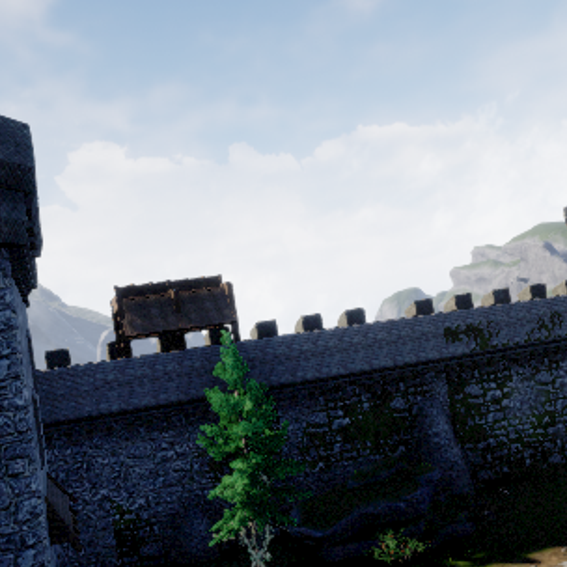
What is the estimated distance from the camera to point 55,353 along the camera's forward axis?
3157 cm

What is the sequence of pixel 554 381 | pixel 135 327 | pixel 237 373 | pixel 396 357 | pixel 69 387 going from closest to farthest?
pixel 237 373
pixel 69 387
pixel 135 327
pixel 396 357
pixel 554 381

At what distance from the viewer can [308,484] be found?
32.1 metres

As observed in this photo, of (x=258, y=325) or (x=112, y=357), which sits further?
(x=258, y=325)

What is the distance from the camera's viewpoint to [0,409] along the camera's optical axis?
46.9 ft

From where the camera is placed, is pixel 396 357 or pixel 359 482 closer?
pixel 359 482

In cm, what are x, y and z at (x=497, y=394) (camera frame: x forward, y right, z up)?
(3723, 1236, -684)

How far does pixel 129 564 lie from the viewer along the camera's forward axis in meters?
27.9

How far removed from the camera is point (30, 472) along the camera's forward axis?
1444cm

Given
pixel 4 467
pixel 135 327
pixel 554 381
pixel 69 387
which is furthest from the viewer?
pixel 554 381

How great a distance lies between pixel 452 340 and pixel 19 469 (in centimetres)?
2714

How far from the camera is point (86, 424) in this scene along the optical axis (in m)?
27.7

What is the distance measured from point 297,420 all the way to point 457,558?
10.3 meters

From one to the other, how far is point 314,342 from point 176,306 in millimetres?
7720

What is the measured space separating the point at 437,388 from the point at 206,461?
1427 cm

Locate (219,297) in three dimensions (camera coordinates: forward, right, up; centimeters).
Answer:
(3260, -370, -92)

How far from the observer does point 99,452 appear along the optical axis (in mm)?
28151

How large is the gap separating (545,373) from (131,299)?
83.5ft

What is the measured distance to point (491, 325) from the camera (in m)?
37.1

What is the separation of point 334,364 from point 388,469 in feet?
20.3

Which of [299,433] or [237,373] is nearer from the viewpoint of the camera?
[237,373]

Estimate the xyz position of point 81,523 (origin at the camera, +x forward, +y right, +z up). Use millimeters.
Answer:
(27348, -9984, -11872)

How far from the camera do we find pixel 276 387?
3159 centimetres
